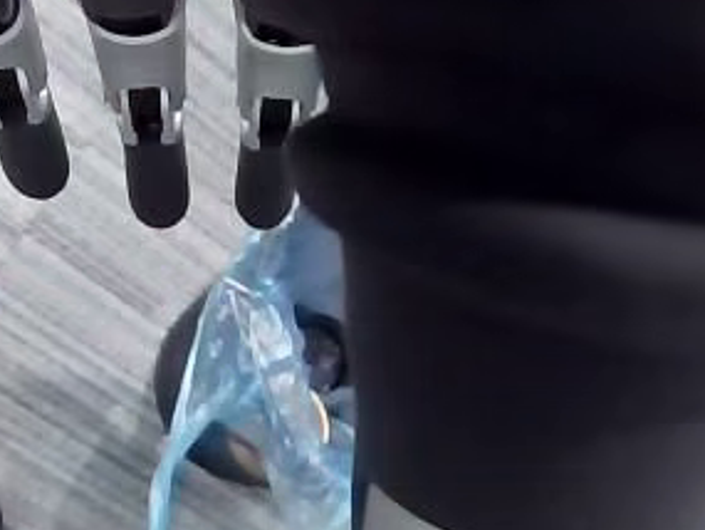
Question: Which of the point at [199, 95] and the point at [70, 513] is at the front, depth-wise?
Answer: the point at [70, 513]

Question: Work out whether the point at [110, 278] or the point at [305, 194] is the more distant one.
Answer: the point at [110, 278]

Question: depth from camera for the point at [144, 407]
Measure in cm.
Answer: ~58.8cm

Question: Tell me: the point at [201, 137] or the point at [90, 523], which is nearer the camera?
Answer: the point at [90, 523]

Question: Determine the distance from the point at [70, 513] to the point at [90, 523]. Measure in cm.
Answer: ~1.7cm

Question: What is the true 3D distance from the point at [305, 194] to the point at [199, 95]? Measure in cm.
Answer: ~62.3cm

